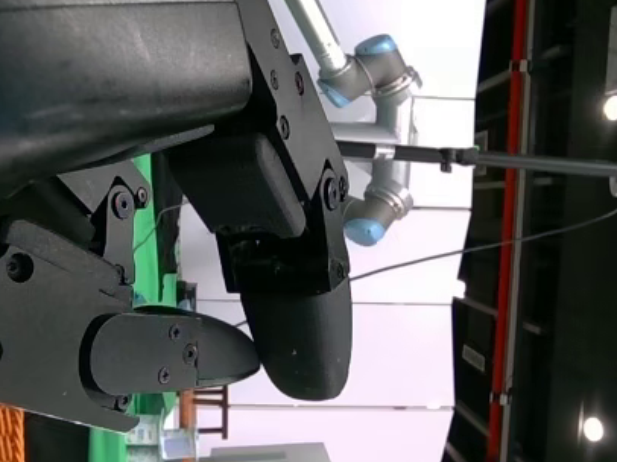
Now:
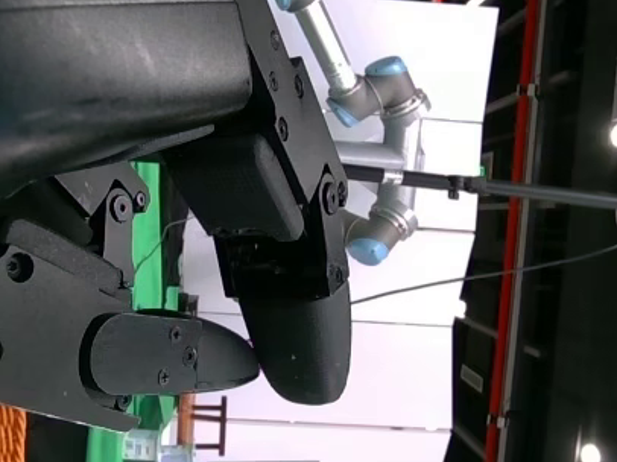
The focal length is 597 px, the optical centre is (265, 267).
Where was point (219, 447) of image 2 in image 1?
[222, 431]
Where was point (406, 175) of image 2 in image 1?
[398, 149]
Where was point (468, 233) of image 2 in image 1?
[465, 210]
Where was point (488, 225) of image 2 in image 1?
[485, 204]
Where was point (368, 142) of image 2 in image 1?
[360, 122]
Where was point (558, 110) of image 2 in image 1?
[551, 85]
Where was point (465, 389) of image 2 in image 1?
[467, 369]
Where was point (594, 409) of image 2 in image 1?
[596, 383]
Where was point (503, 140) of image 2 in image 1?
[497, 118]
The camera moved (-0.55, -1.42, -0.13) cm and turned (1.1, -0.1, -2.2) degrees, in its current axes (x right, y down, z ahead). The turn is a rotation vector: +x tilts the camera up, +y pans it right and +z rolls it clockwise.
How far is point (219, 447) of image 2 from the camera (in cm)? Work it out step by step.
Match in image 1: (222, 431)
Lens distortion: small
Corrected for the turn = (222, 431) rotated by (-1.1, 0.1, 2.2) degrees = (216, 442)
Parallax in y = 442 - 447 = -5 px, too small to triangulate
Estimated depth: about 126.2 cm
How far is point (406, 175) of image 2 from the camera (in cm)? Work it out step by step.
Match in image 1: (398, 149)
Lens distortion: small
Corrected for the turn = (398, 149) rotated by (-1.1, 0.1, 2.2) degrees = (403, 166)
Parallax in y = 166 - 175 = -9 px, too small to triangulate
Estimated depth: about 93.6 cm
